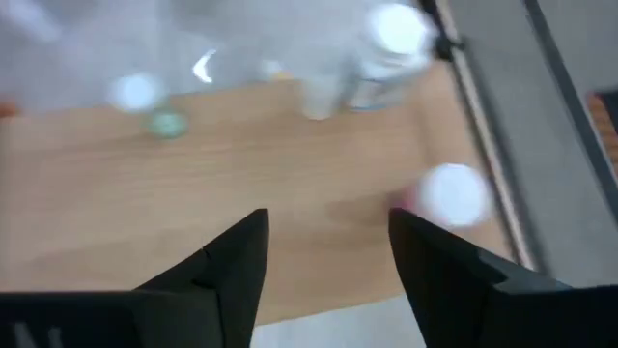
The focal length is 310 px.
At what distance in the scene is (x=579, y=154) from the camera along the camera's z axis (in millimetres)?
1201

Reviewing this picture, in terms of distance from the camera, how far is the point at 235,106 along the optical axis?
0.891 feet

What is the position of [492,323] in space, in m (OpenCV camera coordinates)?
(0.034, 0.028, 0.057)

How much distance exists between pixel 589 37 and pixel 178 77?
183.6 centimetres

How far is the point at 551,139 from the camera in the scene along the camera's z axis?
3.876 ft

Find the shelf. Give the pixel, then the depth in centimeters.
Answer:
[241, 184], 25.5 centimeters

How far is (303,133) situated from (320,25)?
0.272 metres

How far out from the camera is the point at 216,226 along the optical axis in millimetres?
245

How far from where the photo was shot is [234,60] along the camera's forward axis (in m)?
0.445

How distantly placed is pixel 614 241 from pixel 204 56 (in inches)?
59.24

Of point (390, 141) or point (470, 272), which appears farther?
point (390, 141)

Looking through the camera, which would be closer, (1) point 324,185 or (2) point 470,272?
(2) point 470,272

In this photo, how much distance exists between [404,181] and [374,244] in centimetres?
5.9

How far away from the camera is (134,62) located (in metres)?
0.437

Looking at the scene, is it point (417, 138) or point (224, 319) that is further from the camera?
point (417, 138)

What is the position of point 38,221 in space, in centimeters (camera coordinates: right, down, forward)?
(-20.7, 3.9, 23.8)

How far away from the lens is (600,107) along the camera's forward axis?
1326 mm

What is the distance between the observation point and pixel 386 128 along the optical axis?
0.901 ft
